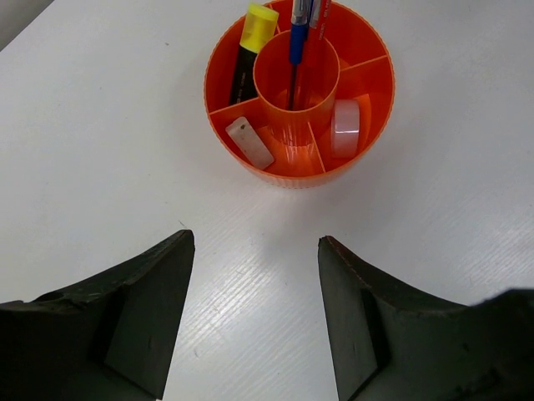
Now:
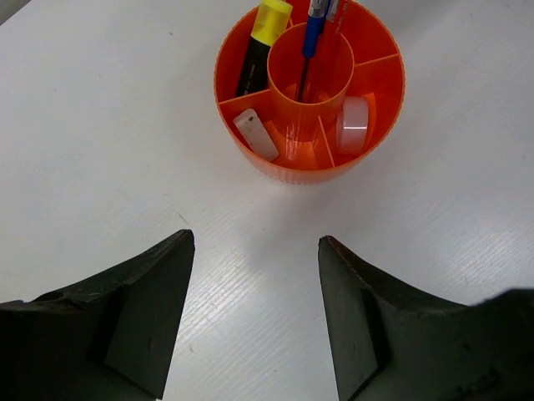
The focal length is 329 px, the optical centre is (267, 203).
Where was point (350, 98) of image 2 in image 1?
[340, 101]
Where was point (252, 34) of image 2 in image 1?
[241, 43]
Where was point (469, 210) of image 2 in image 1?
[472, 209]
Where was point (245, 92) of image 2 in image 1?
[238, 99]
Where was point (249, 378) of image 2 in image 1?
[253, 381]
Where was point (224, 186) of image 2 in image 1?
[223, 193]
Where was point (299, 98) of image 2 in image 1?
[291, 105]
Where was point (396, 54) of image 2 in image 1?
[385, 55]
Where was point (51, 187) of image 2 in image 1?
[58, 199]
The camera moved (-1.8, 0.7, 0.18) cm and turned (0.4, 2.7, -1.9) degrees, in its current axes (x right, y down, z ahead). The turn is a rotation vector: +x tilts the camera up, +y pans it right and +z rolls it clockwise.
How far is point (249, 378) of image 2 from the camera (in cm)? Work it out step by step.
In image 1: (253, 381)
Lens distortion: small
With the camera's turn undone = (253, 381) rotated by (-0.4, -2.7, 1.9) degrees = (231, 384)
Shift in x = 231 − 249 = -18 px
Pixels from centre = 231 − 267 = -36 px
Depth = (focal length × move right − pixels from centre × move ahead) / shift = (329 × (-1.8) − (-36) × 0.18) / (-18) = (-592.2 − (-6.48)) / (-18) = -585.72 / (-18) = 32.5 cm
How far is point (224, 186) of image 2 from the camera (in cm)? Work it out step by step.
In image 1: (223, 193)
Lens distortion: small
With the camera's turn undone = (223, 193) rotated by (-0.4, -2.7, 1.9) degrees = (207, 194)
Shift in x = 207 − 224 = -17 px
Pixels from centre = 207 − 267 = -60 px
Depth = (focal length × move right − pixels from centre × move ahead) / shift = (329 × (-1.8) − (-60) × 0.18) / (-17) = (-592.2 − (-10.8)) / (-17) = -581.4 / (-17) = 34.2 cm
